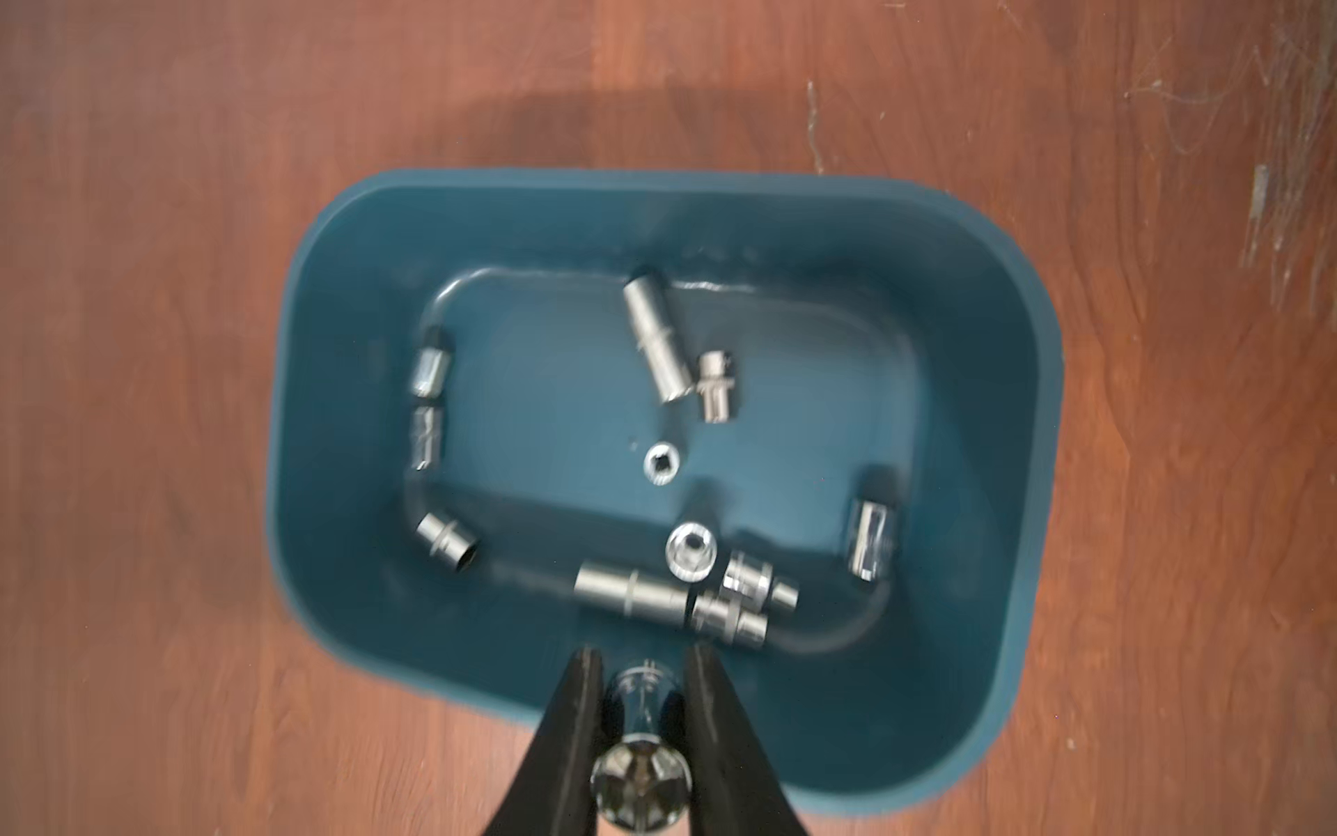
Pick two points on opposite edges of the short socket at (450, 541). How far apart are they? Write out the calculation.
Actual size ≈ 2.9 cm
Edge pixels: (420, 522), (473, 556)
Apparent size = √((473 - 420)² + (556 - 522)²) = 63 px
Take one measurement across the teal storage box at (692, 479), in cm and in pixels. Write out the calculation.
Actual size ≈ 24.7 cm
Edge pixels: (271, 437), (1047, 515)
Apparent size = √((1047 - 271)² + (515 - 437)²) = 780 px
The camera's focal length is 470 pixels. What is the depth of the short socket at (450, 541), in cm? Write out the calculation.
Distance = focal length × actual size / apparent size = 470 × 2.9 / 63 = 21.6 cm
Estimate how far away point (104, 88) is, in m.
0.273
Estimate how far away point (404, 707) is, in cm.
23.7
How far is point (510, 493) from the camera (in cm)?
21.9
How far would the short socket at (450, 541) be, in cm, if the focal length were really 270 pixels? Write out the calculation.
Distance = focal length × actual size / apparent size = 270 × 2.9 / 63 = 12.4 cm
